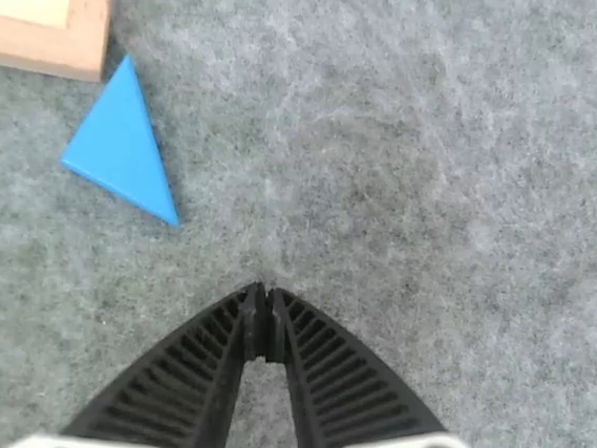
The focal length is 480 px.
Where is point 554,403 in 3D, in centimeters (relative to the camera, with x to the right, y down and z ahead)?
(9.8, 6.8, 18.6)

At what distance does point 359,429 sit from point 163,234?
0.082 m

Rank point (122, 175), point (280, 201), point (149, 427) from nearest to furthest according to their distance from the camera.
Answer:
point (149, 427)
point (122, 175)
point (280, 201)

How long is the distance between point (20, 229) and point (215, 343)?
6.4 centimetres

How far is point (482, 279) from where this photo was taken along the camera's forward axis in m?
0.181

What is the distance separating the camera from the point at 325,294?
15.6cm

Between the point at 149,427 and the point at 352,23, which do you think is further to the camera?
the point at 352,23

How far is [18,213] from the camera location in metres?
0.126

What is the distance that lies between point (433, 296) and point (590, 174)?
0.092 metres

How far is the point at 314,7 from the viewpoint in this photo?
0.538ft

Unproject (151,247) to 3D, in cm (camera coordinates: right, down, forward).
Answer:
(-4.3, 0.7, 13.7)

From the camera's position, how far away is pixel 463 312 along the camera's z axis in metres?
0.177

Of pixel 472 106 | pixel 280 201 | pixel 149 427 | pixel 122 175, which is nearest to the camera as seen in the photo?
pixel 149 427

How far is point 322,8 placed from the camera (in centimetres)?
16.5

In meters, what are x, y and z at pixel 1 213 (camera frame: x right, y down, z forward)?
(-0.078, -0.003, 0.124)

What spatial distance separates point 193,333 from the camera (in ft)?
0.353

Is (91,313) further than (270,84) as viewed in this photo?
No

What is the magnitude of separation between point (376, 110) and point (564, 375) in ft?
0.413

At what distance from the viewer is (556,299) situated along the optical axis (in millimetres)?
191

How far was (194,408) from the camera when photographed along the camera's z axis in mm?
88

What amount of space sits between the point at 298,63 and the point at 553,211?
0.118m

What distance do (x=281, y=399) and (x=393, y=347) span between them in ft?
0.141
